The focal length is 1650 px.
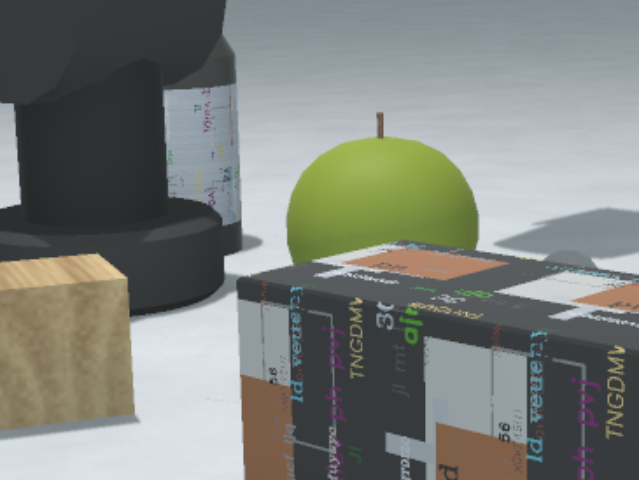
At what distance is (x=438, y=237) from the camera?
62.7 cm

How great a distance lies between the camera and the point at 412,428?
1.117 feet

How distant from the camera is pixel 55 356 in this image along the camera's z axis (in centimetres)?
52.4

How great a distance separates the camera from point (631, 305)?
0.333m

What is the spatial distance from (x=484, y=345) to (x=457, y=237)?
0.312m

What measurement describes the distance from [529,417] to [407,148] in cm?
33.0

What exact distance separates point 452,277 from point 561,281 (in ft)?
0.079

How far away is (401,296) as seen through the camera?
0.347 m

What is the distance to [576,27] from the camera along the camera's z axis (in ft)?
7.914

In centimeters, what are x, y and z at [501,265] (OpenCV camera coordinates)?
(4.2, 0.6, 37.6)

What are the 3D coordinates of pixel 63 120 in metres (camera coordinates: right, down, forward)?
(-0.104, -0.049, 0.674)

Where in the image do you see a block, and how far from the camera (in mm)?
(49, 340), 522 mm

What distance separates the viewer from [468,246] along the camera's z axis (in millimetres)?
641

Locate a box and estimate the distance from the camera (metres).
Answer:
(559, 477), 0.315 metres

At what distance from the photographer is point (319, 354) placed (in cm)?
35.7
